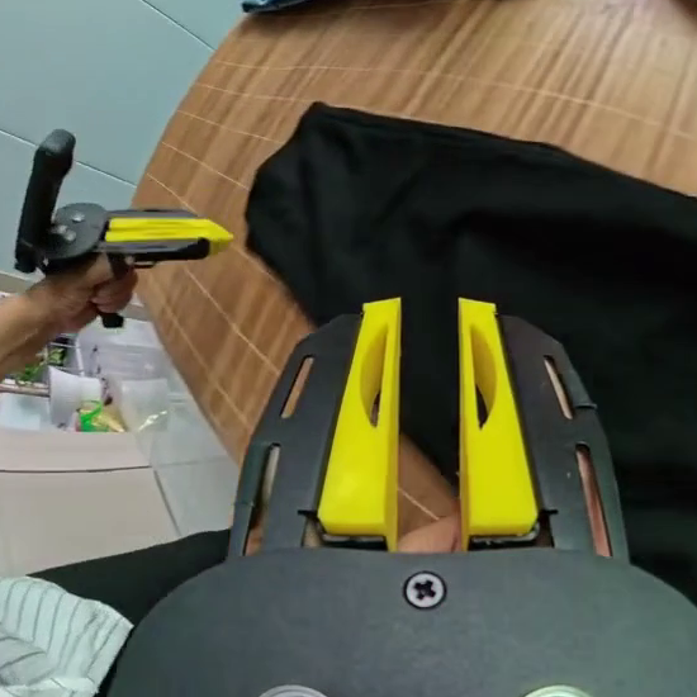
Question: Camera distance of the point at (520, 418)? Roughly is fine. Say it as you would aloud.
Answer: Seven centimetres.

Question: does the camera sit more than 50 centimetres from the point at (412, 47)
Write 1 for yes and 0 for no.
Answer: 0

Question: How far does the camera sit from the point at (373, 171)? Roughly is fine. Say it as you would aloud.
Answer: Twenty-nine centimetres.

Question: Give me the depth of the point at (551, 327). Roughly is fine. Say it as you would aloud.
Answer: Nineteen centimetres.

